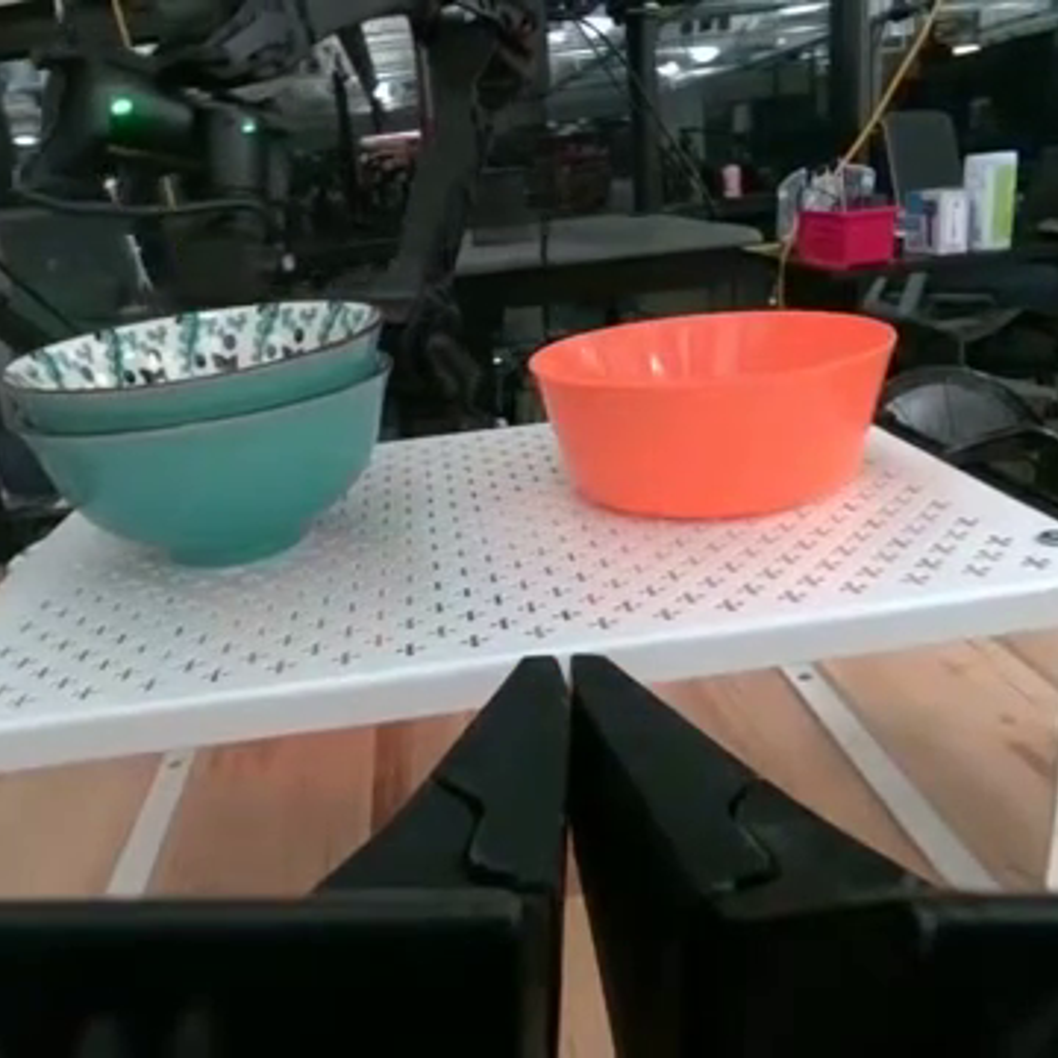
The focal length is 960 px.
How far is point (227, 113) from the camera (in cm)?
57.4
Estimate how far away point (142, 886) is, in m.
0.381
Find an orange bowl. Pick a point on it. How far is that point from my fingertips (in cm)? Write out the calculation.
Where the fingertips would meet: pixel (565, 695), depth ~ 10.9 cm
Orange bowl: pixel (709, 407), depth ~ 27.5 cm
Forward = object depth - fingertip depth = 27.5 - 10.9 = 16.6 cm
Right of the fingertips ~ 5.8 cm
Down from the fingertips ~ -5.5 cm
Total distance = sqrt(forward**2 + right**2 + down**2) = sqrt(16.6**2 + 5.8**2 + (-5.5)**2) = 18.4 cm
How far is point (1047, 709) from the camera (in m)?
0.425
